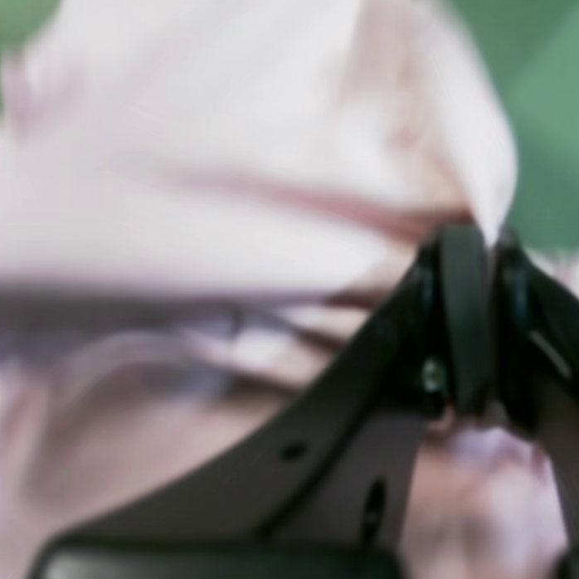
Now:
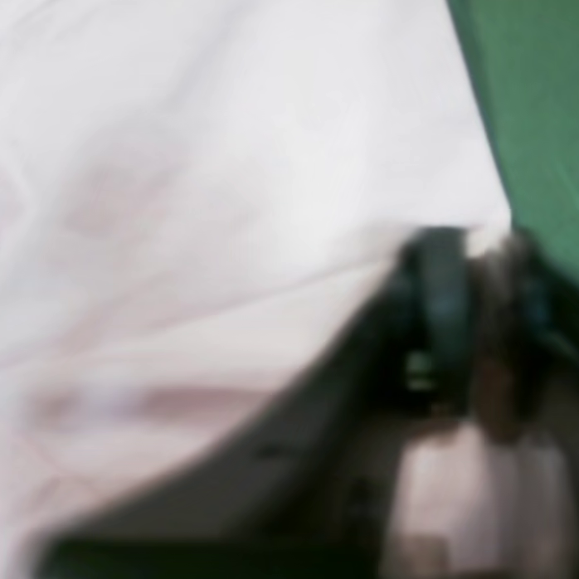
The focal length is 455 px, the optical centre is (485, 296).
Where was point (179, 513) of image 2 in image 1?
on the gripper
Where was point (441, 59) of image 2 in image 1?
out of view
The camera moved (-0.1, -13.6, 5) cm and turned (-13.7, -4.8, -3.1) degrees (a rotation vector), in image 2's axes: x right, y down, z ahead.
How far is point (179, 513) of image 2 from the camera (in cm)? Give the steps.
In image 1: it moves with the camera, so can't triangulate
Estimated depth: about 4.8 cm
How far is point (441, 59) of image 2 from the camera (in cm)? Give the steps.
In image 1: out of view, so can't triangulate
Estimated depth: about 12.0 cm
